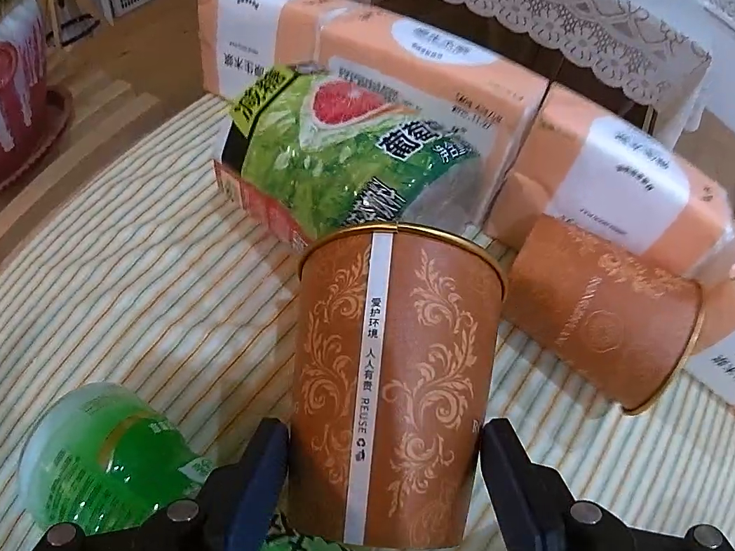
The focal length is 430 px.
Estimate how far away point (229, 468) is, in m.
0.09
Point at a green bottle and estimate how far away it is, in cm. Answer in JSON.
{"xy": [106, 460], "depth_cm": 10.2}
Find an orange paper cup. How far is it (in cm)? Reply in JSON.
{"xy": [398, 305], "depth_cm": 10.8}
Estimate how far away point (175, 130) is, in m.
0.25
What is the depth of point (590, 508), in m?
0.07
